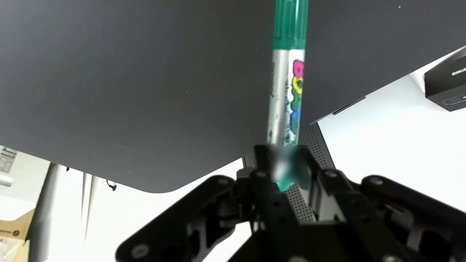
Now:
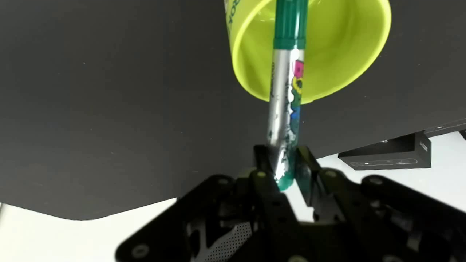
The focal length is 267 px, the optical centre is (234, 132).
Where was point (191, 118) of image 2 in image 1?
[266, 24]
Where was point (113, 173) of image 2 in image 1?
[189, 121]
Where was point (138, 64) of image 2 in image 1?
out of view
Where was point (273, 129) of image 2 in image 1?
moved
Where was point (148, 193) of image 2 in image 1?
[224, 147]
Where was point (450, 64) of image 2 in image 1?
out of view
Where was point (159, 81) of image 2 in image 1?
out of view
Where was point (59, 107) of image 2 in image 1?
[133, 29]
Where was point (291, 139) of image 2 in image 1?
moved
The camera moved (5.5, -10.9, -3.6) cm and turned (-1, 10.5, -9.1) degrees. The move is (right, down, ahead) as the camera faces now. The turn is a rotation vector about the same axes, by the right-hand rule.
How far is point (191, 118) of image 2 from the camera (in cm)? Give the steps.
Same point in image 1: (266, 24)
Lens distortion: small
With the camera's turn undone = (266, 24) rotated by (1, -10.5, 9.1) degrees = (234, 22)
Parallax in y = 22 − 118 = -96 px
Pixels from centre = 22 − 132 = -110 px
Depth = (focal length × move down − pixels from centre × move ahead) / parallax = (267 × (-10.9) − (-110) × (-3.6)) / (-96) = (-2910.3 − 396) / (-96) = -3306.3 / (-96) = 34.4 cm
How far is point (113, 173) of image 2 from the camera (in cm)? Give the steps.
Same point in image 1: (189, 121)
Lens distortion: small
With the camera's turn undone = (189, 121) rotated by (1, -10.5, 9.1) degrees = (139, 104)
Parallax in y = 104 − 173 = -69 px
Pixels from centre = 104 − 132 = -28 px
Depth = (focal length × move down − pixels from centre × move ahead) / parallax = (267 × (-10.9) − (-28) × (-3.6)) / (-69) = (-2910.3 − 100.8) / (-69) = -3011.1 / (-69) = 43.6 cm
